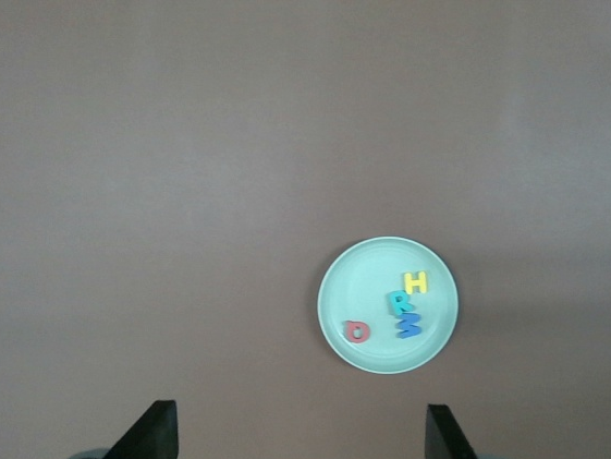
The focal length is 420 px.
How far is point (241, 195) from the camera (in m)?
0.614
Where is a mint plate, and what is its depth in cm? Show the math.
Pixel: (353, 287)
Edges: (317, 305), (459, 305)
Apparent size = 459 - 317 = 142 px
Actual size ≈ 20.1 cm
Distance = focal length * actual size / apparent size = 420 * 20.1 / 142 = 59.5 cm
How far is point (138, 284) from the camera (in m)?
0.631
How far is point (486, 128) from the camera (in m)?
0.599
